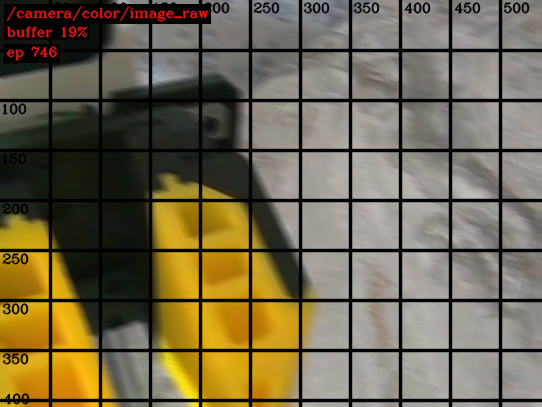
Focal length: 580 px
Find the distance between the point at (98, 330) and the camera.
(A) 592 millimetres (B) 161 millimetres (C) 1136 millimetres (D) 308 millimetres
(B) 161 millimetres
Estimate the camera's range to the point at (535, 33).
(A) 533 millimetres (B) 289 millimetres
(A) 533 millimetres
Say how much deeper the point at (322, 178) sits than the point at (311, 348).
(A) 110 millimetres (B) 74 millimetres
(A) 110 millimetres
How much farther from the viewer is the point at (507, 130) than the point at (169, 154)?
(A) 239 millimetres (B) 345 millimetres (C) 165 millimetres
(B) 345 millimetres
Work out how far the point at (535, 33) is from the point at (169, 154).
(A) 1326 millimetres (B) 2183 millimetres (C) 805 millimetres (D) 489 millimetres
(D) 489 millimetres
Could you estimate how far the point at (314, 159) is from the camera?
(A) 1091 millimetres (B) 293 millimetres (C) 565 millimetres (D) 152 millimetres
(C) 565 millimetres
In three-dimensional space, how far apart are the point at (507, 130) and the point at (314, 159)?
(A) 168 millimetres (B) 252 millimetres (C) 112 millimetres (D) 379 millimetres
(A) 168 millimetres
